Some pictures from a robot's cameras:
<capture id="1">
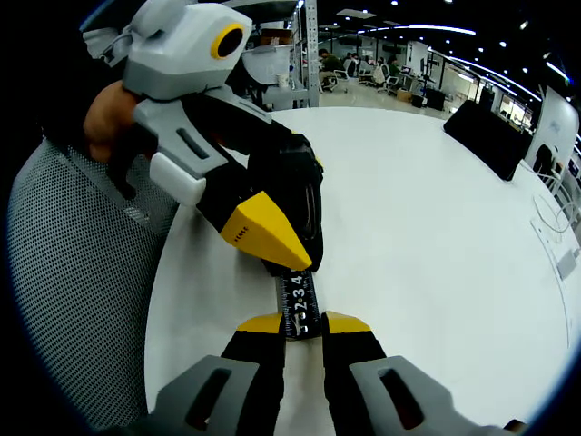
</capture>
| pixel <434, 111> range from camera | 288.9 cm. |
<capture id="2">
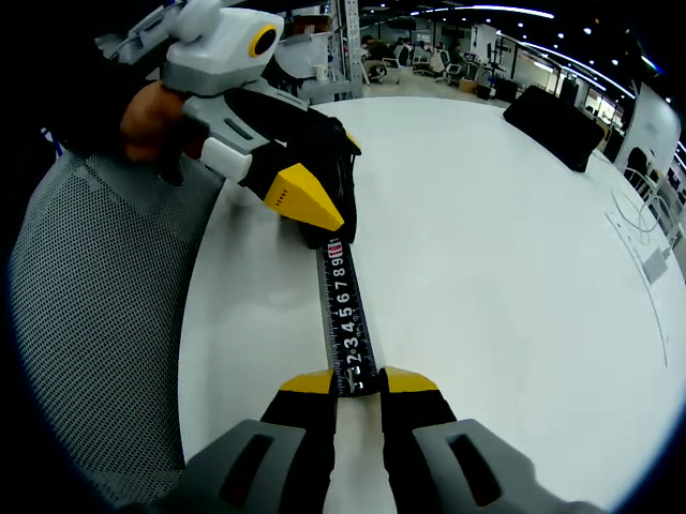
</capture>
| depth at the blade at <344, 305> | 13.7 cm. |
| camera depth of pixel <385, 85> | 280.9 cm. |
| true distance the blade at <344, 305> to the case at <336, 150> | 9.9 cm. |
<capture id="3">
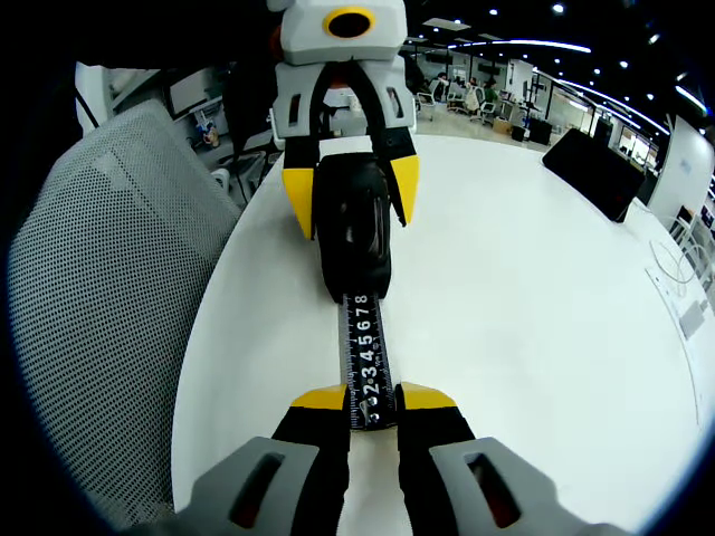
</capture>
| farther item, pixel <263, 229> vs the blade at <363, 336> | Pixel <263, 229>. |
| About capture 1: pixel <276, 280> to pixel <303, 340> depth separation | 3.2 cm. |
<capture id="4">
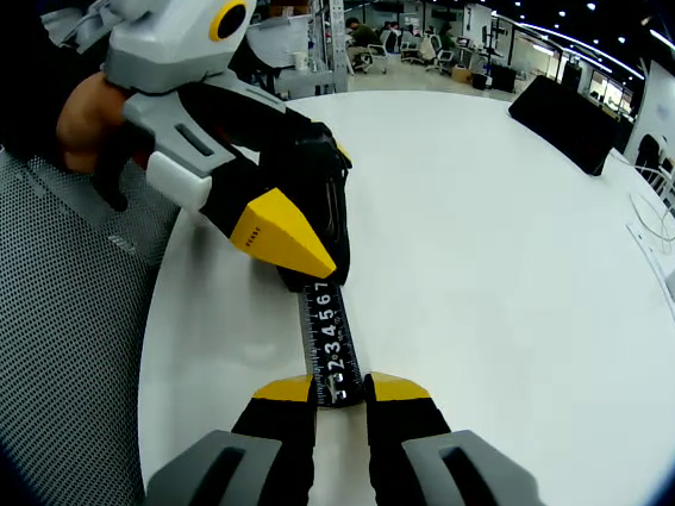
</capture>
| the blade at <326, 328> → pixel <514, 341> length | 12.1 cm. |
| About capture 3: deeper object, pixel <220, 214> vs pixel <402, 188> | Pixel <220, 214>. |
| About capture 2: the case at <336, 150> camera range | 13.5 cm. |
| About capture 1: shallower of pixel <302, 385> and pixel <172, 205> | Pixel <302, 385>. |
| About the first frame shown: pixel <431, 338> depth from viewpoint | 9.9 cm. |
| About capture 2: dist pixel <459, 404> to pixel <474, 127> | 42.5 cm. |
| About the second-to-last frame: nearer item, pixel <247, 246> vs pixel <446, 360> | Pixel <446, 360>. |
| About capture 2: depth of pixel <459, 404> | 10.8 cm. |
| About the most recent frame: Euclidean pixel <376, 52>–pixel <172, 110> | 427.6 cm. |
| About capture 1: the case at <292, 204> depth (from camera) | 11.0 cm. |
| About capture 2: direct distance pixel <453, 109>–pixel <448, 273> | 43.2 cm. |
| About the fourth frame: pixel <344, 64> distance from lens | 74.3 cm. |
